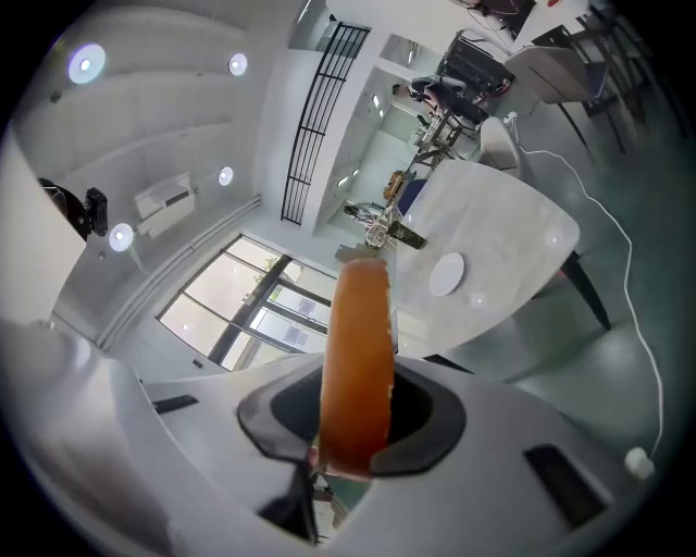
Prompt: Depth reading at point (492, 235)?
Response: 35 centimeters

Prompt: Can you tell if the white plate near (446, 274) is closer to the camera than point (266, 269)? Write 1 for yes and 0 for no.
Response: 1

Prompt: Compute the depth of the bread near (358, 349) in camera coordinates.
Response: 6 centimeters

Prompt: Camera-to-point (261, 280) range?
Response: 403 centimeters

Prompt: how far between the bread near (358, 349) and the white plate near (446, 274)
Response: 50 centimeters

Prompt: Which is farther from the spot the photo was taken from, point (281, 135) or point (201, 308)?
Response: point (281, 135)

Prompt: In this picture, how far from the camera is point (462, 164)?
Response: 60 centimeters

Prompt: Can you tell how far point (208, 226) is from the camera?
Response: 352 centimeters

